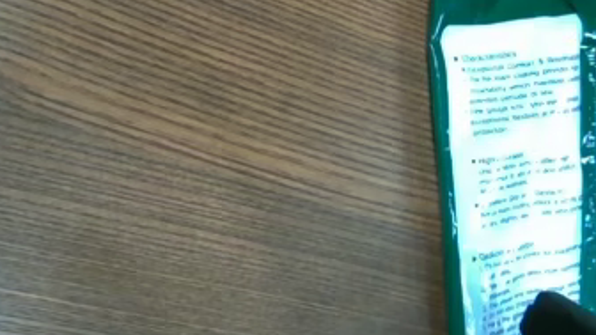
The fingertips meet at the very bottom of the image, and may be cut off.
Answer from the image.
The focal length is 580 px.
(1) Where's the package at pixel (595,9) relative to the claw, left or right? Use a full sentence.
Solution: With the gripper as reference, the package at pixel (595,9) sits to the right.
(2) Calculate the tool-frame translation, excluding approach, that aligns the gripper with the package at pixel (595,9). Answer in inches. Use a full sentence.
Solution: Aligning the claw with the package at pixel (595,9) in gripper coordinates takes 5.2 in right and 0.8 in up.
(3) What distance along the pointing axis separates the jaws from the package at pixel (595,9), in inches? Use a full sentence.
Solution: Along where the gripper points, the separation between its tips and the package at pixel (595,9) is 5.1 in.
